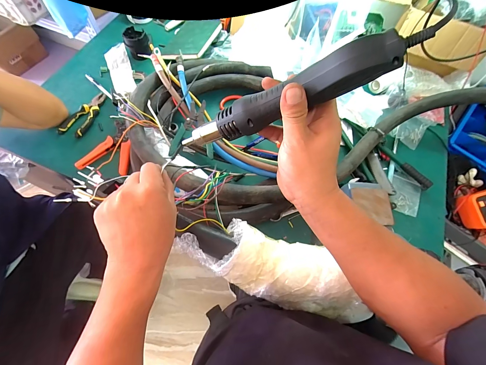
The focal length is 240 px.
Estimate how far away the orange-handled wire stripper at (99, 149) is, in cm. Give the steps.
Opposite edges: (125, 121), (78, 169)
Real size across the view ≈ 17.9 cm
Size in pixels = √((125 - 78)² + (169 - 121)²) = 67 px
Depth = focal length × real size / size in pixels = 240 × 17.9 / 67 = 64.1 cm
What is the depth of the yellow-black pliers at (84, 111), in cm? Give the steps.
Opposite edges: (59, 134), (104, 94)
Real size across the view ≈ 17.2 cm
Size in pixels = √((104 - 59)² + (134 - 94)²) = 60 px
Depth = focal length × real size / size in pixels = 240 × 17.2 / 60 = 68.8 cm
